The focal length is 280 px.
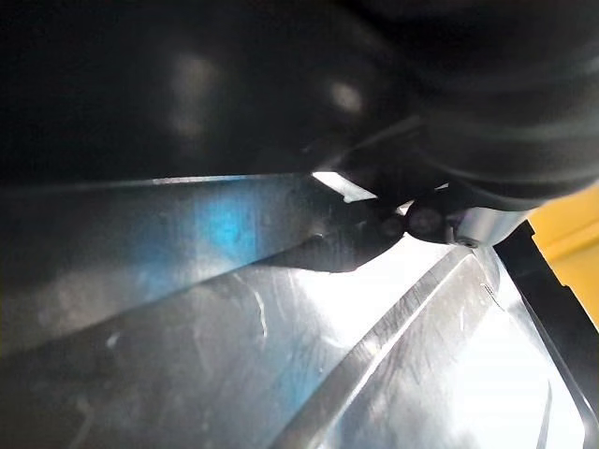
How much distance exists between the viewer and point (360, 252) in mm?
106

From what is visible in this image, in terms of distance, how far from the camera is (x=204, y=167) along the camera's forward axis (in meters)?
0.073

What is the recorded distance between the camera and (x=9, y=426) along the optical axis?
0.041 m

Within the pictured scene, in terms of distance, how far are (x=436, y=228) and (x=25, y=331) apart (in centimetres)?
10.8

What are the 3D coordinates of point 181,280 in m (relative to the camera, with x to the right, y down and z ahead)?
(-0.028, 0.011, 0.064)

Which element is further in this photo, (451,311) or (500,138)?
(451,311)

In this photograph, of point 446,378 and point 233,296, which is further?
point 446,378

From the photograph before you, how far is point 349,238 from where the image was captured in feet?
0.344

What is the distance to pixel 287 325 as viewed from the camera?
0.250 ft

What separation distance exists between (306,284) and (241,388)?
0.106 feet

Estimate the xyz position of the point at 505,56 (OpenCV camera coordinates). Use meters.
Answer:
(0.034, -0.030, 0.048)

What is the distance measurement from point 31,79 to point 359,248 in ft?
0.307

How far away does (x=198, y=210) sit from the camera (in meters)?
0.072

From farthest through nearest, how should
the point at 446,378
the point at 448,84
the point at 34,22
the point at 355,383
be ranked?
the point at 446,378, the point at 355,383, the point at 448,84, the point at 34,22

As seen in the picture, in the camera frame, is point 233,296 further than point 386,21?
Yes

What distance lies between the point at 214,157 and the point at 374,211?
0.228 feet

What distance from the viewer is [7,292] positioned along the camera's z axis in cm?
4.6

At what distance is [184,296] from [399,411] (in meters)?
0.072

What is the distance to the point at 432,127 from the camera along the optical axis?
0.070 meters

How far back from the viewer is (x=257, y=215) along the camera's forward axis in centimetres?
8.2

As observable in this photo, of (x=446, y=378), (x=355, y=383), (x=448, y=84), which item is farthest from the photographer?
(x=446, y=378)

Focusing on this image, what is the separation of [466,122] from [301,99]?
38 mm

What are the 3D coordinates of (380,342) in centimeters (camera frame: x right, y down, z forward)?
(2.5, 3.7, 9.4)
